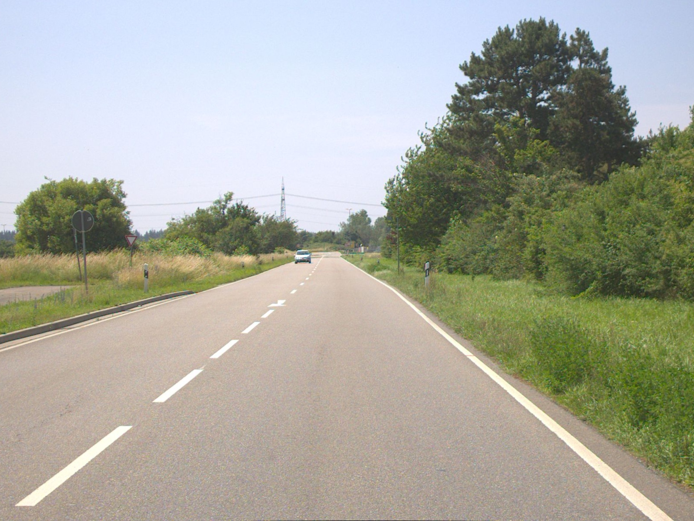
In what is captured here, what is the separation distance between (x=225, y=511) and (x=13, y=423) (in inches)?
211

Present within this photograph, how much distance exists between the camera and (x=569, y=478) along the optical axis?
9.69m

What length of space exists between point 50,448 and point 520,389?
591cm

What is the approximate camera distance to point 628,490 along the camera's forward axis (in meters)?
9.20

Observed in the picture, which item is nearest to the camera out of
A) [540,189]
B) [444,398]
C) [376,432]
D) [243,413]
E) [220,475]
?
[220,475]

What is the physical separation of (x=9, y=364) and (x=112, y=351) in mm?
2095

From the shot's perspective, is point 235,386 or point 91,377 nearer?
point 235,386

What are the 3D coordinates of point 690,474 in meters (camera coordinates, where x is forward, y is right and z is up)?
(9.61, 2.22, -1.37)

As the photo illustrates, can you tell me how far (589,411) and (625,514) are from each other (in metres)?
5.17

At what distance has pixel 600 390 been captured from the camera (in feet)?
46.1

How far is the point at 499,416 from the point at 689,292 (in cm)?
1902

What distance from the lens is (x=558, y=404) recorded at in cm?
1417

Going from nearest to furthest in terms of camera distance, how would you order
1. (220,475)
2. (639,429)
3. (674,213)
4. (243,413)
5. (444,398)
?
(220,475) < (639,429) < (243,413) < (444,398) < (674,213)

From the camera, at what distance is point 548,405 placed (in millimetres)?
14154

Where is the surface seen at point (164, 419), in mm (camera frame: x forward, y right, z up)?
(13248, -1624, -1408)

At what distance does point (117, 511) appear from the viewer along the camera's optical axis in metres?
8.79

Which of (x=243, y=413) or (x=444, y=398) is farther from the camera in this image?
(x=444, y=398)

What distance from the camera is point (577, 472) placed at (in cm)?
996

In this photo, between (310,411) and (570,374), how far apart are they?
3.21m

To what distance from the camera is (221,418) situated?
13.3 m

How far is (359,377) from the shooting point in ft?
57.2

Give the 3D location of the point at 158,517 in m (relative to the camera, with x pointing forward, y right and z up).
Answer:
(8.42, -1.07, -1.44)

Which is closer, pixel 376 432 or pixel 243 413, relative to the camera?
pixel 376 432
